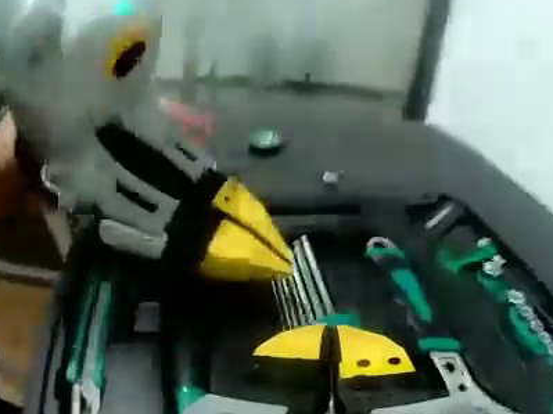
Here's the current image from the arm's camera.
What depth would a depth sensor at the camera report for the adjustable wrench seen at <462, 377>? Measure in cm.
12.3 cm.

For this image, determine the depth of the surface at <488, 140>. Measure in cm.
51.6 cm.

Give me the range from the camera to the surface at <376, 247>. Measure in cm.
21.9 cm.

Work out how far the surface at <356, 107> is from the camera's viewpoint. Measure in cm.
72.0 cm.

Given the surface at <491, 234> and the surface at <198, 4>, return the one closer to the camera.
The surface at <491, 234>.

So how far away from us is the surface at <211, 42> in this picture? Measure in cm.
64.2 cm.

